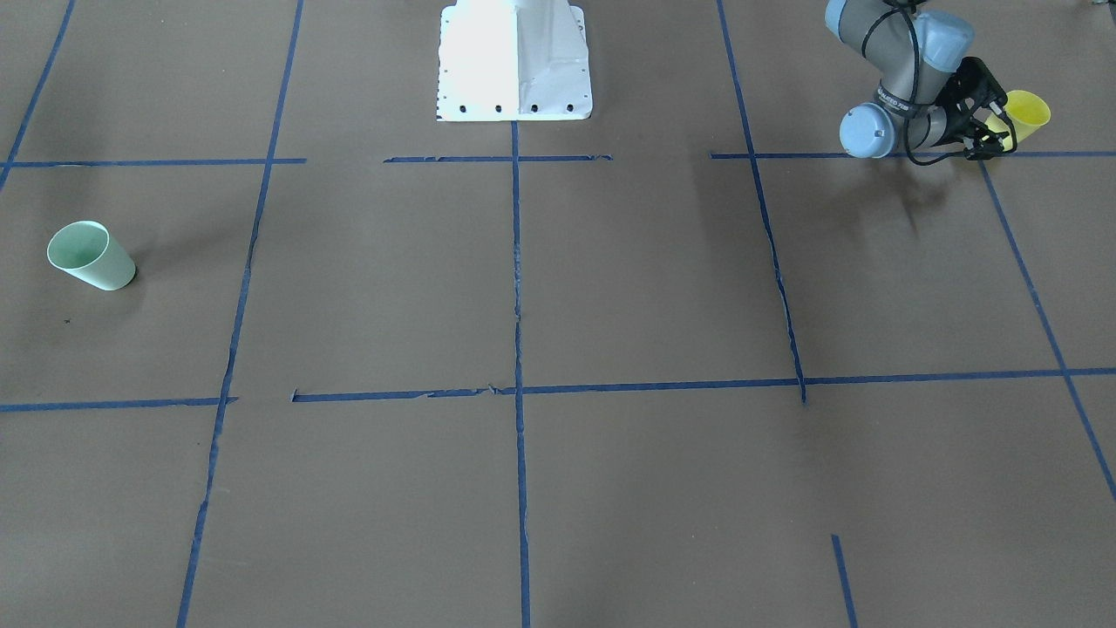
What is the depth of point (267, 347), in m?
0.84
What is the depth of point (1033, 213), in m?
1.01
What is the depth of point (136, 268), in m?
0.88
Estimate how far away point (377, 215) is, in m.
0.94
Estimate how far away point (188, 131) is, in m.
0.99
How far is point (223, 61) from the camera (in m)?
1.05
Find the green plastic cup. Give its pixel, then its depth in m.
(86, 250), 0.848 m
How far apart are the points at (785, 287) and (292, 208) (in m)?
0.77
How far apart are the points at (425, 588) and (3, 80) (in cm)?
109.1
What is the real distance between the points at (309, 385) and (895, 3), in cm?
93.6
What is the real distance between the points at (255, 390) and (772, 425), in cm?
70.8
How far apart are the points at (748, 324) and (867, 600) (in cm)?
38.1
